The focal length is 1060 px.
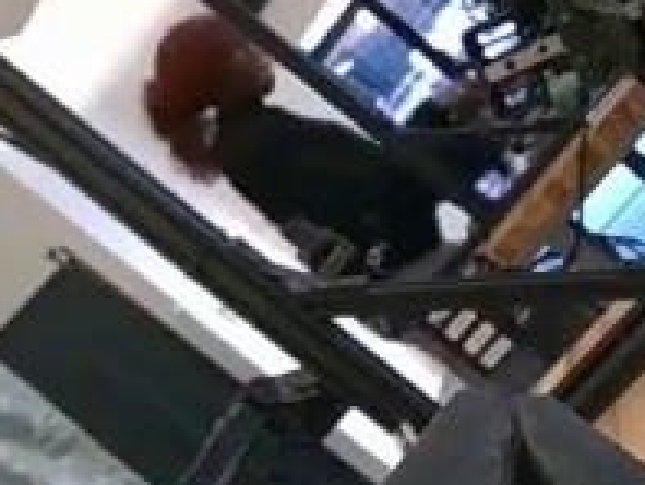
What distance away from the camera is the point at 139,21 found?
4.194 m

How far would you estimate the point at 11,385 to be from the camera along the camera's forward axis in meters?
3.677

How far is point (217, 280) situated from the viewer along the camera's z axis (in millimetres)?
824

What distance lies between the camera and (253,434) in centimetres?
105.2

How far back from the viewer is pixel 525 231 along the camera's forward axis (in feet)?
6.145

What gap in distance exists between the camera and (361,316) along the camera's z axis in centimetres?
81.4

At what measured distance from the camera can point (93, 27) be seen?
13.936 feet

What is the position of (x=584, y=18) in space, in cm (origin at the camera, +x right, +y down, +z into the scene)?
(14.2, -12.1, 56.8)

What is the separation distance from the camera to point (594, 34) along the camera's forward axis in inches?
22.43

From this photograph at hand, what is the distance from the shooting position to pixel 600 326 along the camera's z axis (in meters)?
0.893
